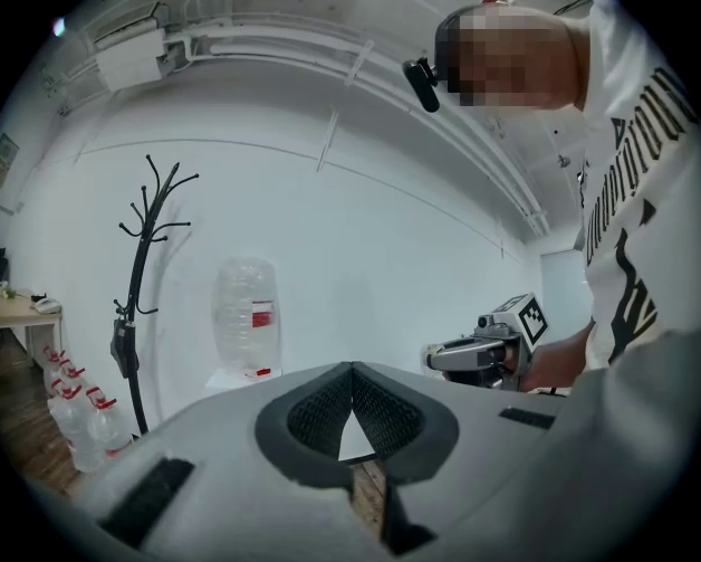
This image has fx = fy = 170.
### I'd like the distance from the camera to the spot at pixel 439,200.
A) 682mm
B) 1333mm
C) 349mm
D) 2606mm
B)

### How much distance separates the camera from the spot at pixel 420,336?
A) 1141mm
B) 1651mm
A)

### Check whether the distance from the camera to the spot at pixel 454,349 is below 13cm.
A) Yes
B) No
B)

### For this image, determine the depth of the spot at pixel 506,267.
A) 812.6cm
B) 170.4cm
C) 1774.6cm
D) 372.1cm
B)

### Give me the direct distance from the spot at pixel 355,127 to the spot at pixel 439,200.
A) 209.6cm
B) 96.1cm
B)

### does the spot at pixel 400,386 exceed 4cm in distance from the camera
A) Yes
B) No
A)

